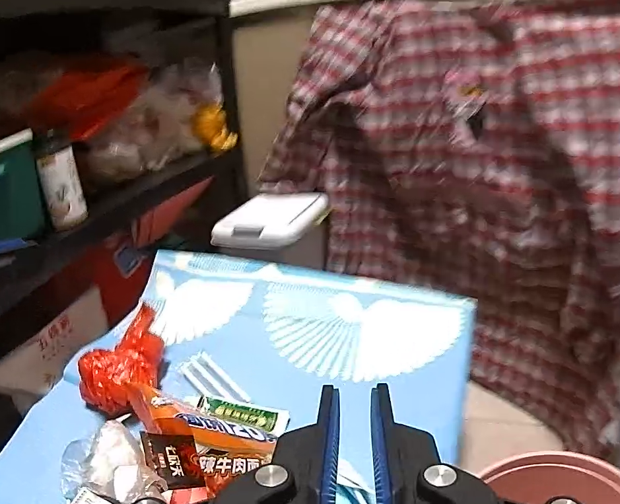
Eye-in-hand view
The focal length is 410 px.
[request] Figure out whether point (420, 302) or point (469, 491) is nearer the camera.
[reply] point (469, 491)
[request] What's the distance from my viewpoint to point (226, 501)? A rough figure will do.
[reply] around 6 cm
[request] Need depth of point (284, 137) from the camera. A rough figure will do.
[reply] around 87 cm
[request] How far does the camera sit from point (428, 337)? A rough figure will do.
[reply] around 47 cm
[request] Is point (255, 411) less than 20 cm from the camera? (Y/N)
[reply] N
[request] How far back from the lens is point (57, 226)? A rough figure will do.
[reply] around 54 cm
